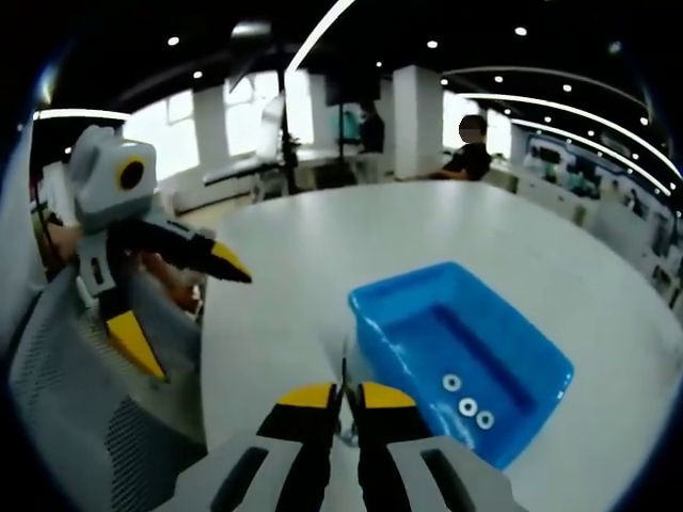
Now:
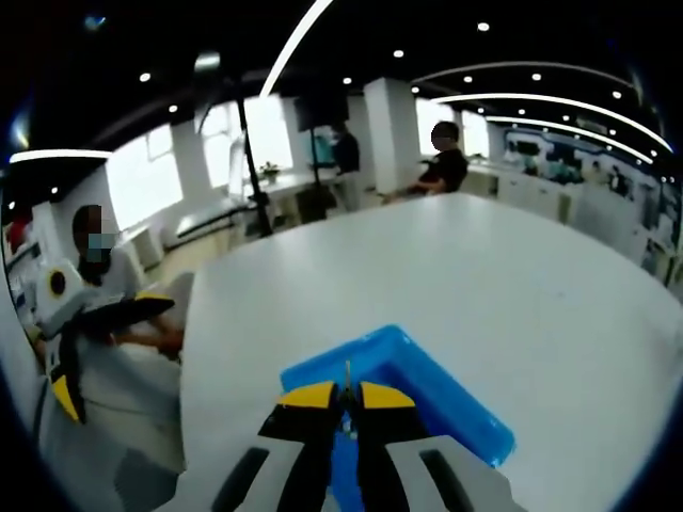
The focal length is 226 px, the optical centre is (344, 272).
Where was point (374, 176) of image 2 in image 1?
[394, 162]
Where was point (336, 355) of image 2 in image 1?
[399, 284]
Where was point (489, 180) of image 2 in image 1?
[509, 179]
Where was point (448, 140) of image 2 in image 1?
[477, 132]
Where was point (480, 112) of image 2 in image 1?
[507, 113]
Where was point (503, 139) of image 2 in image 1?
[526, 143]
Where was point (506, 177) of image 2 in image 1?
[526, 179]
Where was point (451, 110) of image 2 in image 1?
[478, 107]
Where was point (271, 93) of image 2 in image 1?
[299, 68]
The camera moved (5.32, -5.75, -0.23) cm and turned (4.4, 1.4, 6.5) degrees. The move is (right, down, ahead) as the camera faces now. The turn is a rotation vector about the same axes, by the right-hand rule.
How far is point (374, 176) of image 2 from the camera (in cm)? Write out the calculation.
In image 1: (394, 162)
Lens distortion: too large to triangulate
Depth ≈ 412.0 cm
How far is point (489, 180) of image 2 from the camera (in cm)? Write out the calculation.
In image 1: (509, 179)
Lens distortion: too large to triangulate
Depth ≈ 249.7 cm
